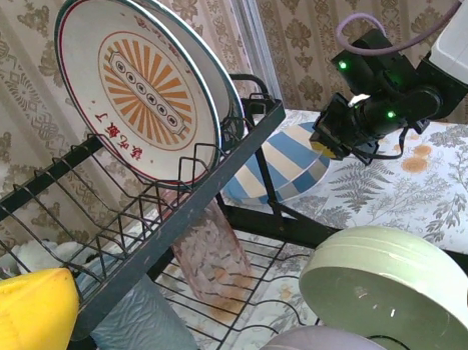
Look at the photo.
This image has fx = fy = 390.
- Swinging the camera left or right: which one points it more away from the bowl at [406, 309]?
- left
- In a per-half count of items, which half's total, right or left, does the bowl at [406, 309] add to?
- right
